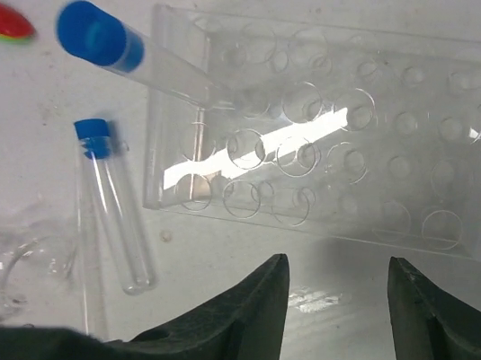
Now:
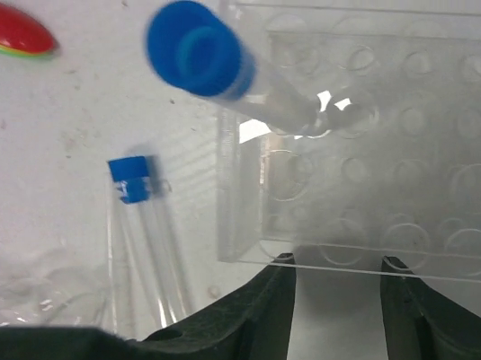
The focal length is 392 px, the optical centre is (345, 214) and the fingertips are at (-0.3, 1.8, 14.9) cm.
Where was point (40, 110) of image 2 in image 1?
[22, 86]
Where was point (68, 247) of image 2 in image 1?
[45, 201]
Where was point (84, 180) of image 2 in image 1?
[57, 144]
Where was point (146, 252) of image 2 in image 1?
[109, 203]
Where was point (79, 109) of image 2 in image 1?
[53, 84]
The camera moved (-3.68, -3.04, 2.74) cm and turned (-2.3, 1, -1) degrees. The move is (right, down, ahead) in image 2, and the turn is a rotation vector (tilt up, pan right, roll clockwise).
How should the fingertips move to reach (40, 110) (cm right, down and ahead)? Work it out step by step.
Match in image 1: (22, 86)
Lens distortion: small
Corrected for the turn = (22, 86) rotated by (2.3, -1, 1) degrees = (8, 60)
Disparity in y = 60 - 110 = -50 px
Pixels from centre = 60 - 214 = -154 px
Depth = (focal length × move down - pixels from centre × move ahead) / disparity = (392 × (-3.04) - (-154) × 2.74) / (-50) = (-1191.68 - (-421.96)) / (-50) = -769.72 / (-50) = 15.4 cm
Right of the camera ≈ -12.2 cm
Down from the camera ≈ -4.2 cm
Offset = (right, down, depth) - fingertips = (-12.2, -4.2, 15.4) - (-0.3, 1.8, 14.9) = (-11.9, -6.0, 0.5) cm
Is that point where the fingertips would close? no
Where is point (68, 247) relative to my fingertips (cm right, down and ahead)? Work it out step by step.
Match in image 1: (45, 201)
Lens distortion: small
Corrected for the turn = (45, 201) rotated by (2.3, -1, 1) degrees = (34, 180)
Disparity in y = 180 - 247 = -67 px
Pixels from centre = 180 - 214 = -34 px
Depth = (focal length × move down - pixels from centre × move ahead) / disparity = (392 × (-3.04) - (-34) × 2.74) / (-67) = (-1191.68 - (-93.16)) / (-67) = -1098.52 / (-67) = 16.4 cm
Right of the camera = (x - centre x) × depth / focal length = (68 - 345) × 16.4 / 392 = -11.6 cm
Down from the camera = (y - centre y) × depth / focal length = (247 - 214) × 16.4 / 392 = 1.4 cm
Offset = (right, down, depth) - fingertips = (-11.6, 1.4, 16.4) - (-0.3, 1.8, 14.9) = (-11.3, -0.4, 1.5) cm
Is that point where the fingertips would close? no
